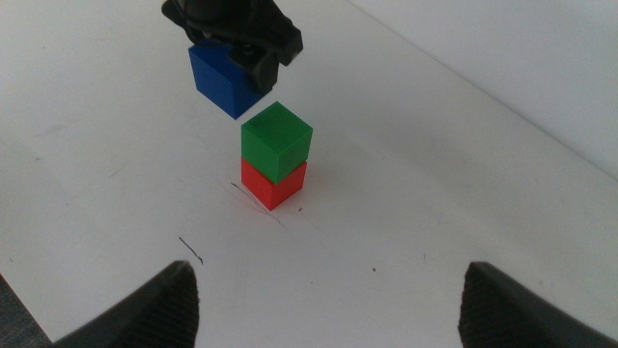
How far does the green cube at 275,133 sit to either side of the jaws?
left by 38 mm
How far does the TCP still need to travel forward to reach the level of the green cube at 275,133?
roughly 302 mm
